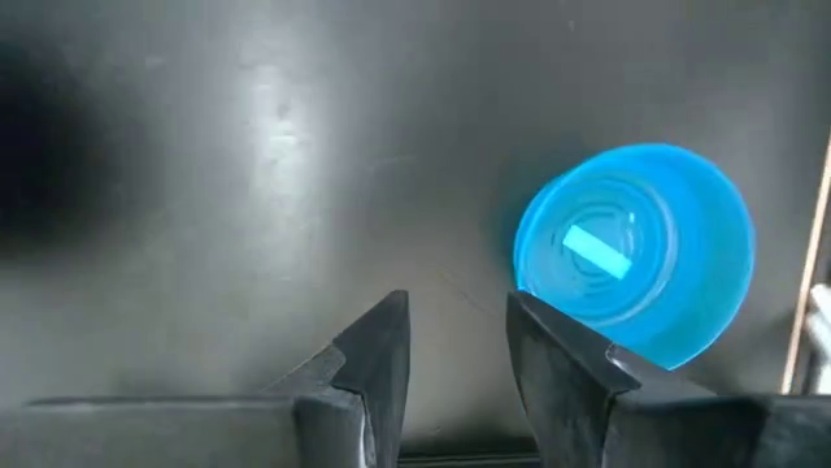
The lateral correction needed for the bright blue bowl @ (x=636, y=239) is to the right.
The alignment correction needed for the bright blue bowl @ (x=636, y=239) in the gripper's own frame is 116 mm to the right and 29 mm down.
